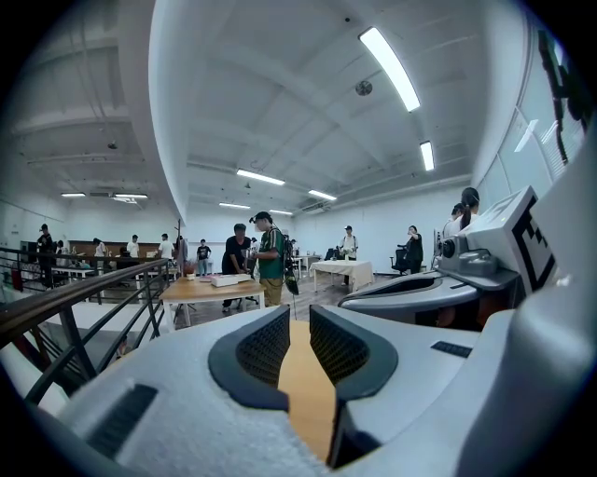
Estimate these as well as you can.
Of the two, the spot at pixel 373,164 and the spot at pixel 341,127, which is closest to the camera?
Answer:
the spot at pixel 341,127
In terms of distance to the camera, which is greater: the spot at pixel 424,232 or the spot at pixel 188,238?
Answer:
the spot at pixel 188,238
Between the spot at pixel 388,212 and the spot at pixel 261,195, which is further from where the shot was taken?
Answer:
the spot at pixel 261,195
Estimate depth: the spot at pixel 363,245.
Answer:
505 centimetres
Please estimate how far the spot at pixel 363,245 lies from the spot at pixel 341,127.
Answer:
399 centimetres
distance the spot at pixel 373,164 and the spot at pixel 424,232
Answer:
273 centimetres
